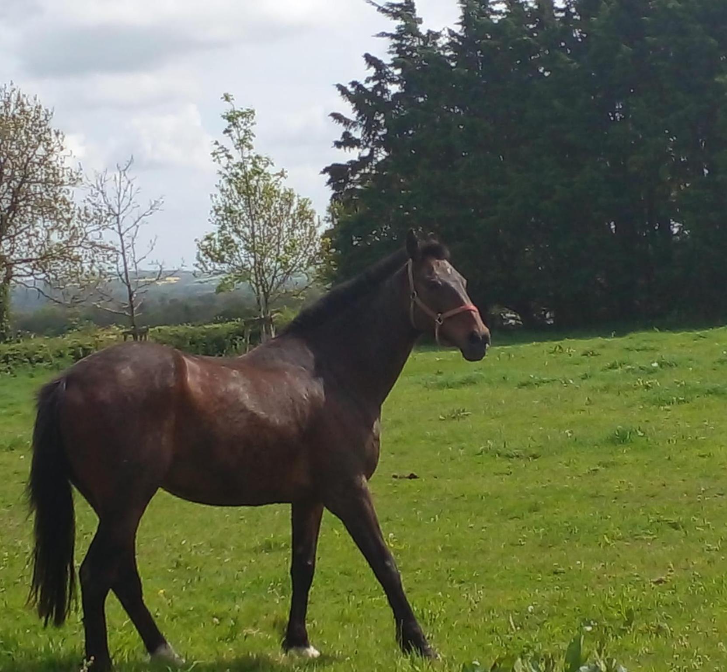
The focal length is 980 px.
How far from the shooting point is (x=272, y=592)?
7.71 meters

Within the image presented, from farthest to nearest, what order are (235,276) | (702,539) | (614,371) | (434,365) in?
(235,276) > (434,365) > (614,371) > (702,539)

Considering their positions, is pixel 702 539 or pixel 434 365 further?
pixel 434 365

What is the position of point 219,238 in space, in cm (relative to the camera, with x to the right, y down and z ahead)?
(-526, -356, 3572)

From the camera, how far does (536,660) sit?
4.70 metres

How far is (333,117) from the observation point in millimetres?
41469

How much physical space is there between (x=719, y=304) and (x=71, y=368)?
105ft

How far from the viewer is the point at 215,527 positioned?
10445 millimetres

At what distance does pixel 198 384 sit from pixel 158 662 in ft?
5.34

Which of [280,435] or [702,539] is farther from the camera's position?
[702,539]

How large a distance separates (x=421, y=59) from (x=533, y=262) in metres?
10.0

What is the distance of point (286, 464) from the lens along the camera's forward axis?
19.2ft

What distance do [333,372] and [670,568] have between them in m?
3.41

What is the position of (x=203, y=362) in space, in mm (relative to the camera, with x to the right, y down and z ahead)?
(-956, 158, 5840)

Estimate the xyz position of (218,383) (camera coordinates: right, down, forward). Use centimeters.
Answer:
(-84, 28, 571)

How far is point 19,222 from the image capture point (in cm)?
3362

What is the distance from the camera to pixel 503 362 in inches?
840

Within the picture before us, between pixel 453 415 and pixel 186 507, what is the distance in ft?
18.4

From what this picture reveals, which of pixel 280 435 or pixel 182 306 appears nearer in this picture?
pixel 280 435

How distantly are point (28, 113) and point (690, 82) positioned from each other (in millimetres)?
23139

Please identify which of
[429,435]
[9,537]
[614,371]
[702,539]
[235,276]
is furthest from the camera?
[235,276]

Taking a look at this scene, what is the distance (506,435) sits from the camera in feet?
45.7

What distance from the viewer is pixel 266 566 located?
28.4 ft
